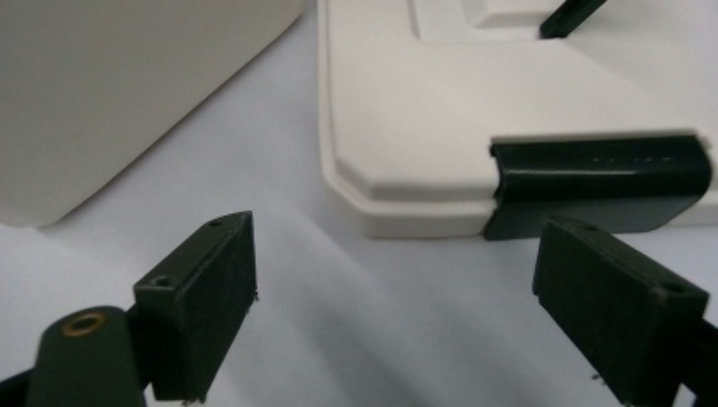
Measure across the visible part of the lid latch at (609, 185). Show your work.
True span ≈ 6.7 cm
Edges: (497, 189), (709, 183)
Apparent span = sqrt((709 - 497)^2 + (189 - 183)^2) = 212 px
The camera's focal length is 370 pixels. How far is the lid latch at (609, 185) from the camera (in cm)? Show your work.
Depth = focal length * true span / apparent span = 370 * 6.7 / 212 = 11.7 cm
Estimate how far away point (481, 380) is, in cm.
11.7
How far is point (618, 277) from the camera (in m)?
0.068
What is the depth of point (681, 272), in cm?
12.9
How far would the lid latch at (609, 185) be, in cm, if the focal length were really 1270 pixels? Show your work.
Depth = focal length * true span / apparent span = 1270 * 6.7 / 212 = 40.1 cm
